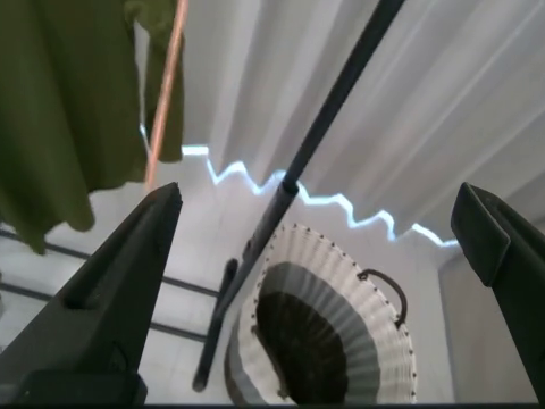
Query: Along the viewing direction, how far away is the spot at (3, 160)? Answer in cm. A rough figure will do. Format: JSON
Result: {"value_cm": 54}
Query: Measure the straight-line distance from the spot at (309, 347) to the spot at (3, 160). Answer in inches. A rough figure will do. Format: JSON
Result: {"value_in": 34}
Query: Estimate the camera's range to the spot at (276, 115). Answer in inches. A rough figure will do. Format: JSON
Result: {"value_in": 46}
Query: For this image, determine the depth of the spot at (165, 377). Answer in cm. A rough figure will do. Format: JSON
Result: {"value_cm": 103}
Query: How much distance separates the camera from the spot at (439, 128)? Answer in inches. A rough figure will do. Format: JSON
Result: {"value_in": 42}
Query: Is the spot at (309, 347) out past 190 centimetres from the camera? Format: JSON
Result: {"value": false}
